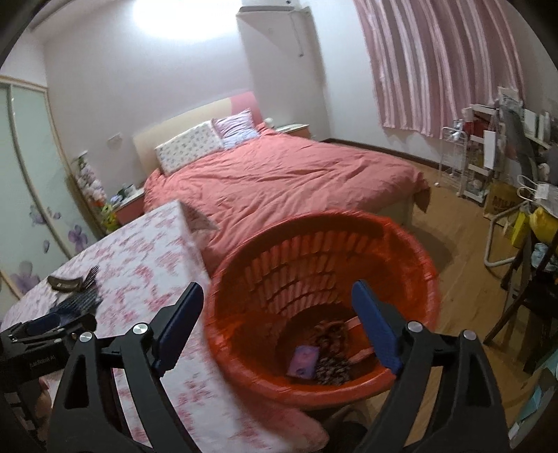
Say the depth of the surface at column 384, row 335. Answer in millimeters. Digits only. 71
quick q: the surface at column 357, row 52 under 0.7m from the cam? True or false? false
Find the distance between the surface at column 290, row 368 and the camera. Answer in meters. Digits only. 0.34
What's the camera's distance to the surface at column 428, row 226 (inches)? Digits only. 46
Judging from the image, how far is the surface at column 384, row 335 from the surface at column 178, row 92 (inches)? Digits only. 101
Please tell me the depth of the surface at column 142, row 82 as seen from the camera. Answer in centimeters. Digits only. 155
